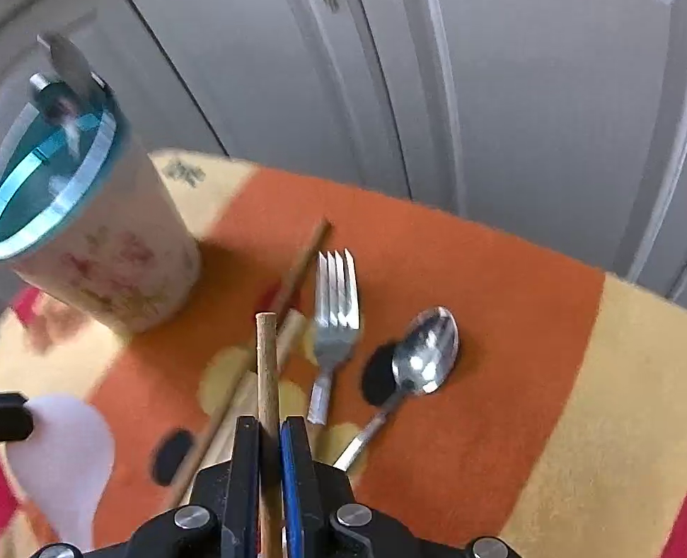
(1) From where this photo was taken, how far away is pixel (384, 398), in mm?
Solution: Estimated at 209 mm.
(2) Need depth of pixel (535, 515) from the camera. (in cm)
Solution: About 16 cm.
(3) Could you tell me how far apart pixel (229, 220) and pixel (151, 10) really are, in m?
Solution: roughly 0.58 m
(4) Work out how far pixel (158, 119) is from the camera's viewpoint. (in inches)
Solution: It's about 30 in away.
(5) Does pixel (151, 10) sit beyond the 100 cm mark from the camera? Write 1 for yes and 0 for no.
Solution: 0
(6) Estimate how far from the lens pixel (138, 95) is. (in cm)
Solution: About 70 cm.
